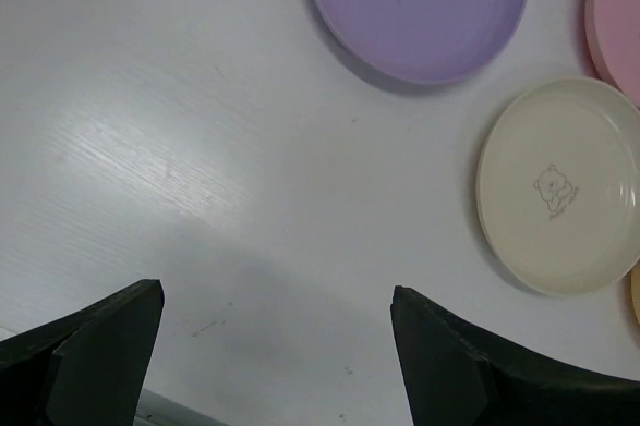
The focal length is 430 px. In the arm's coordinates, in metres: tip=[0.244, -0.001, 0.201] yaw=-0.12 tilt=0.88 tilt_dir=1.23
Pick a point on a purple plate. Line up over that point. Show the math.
Purple plate: pixel (423, 31)
Spot straight below the gripper: (223, 258)
Error right in the image ≈ 0.168 m
Error up in the image ≈ 0.193 m
Image right, in the arm's axes = (cos(yaw), sin(yaw)) = (cos(-0.12), sin(-0.12)) = (0.993, -0.120)
Image up, in the arm's axes = (-sin(yaw), cos(yaw)) = (0.120, 0.993)
Move = error right * image right + error up * image up = 0.168 * (0.993, -0.120) + 0.193 * (0.120, 0.993) = (0.190, 0.171) m
Target = tip + move = (0.244, -0.001) + (0.190, 0.171) = (0.434, 0.170) m
Distance to move = sqrt(0.190^2 + 0.171^2) = 0.256 m
Lined up before the move (within 0.02 m)? 0.256 >= 0.02, so no
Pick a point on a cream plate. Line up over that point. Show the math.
Cream plate: pixel (558, 210)
Spot straight below the gripper: (223, 258)
Error right in the image ≈ 0.315 m
Error up in the image ≈ 0.042 m
Image right, in the arm's axes = (cos(yaw), sin(yaw)) = (cos(-0.12), sin(-0.12)) = (0.993, -0.120)
Image up, in the arm's axes = (-sin(yaw), cos(yaw)) = (0.120, 0.993)
Move = error right * image right + error up * image up = 0.315 * (0.993, -0.120) + 0.042 * (0.120, 0.993) = (0.318, 0.004) m
Target = tip + move = (0.244, -0.001) + (0.318, 0.004) = (0.562, 0.003) m
Distance to move = sqrt(0.318^2 + 0.004^2) = 0.318 m
Lined up before the move (within 0.02 m)? 0.318 >= 0.02, so no
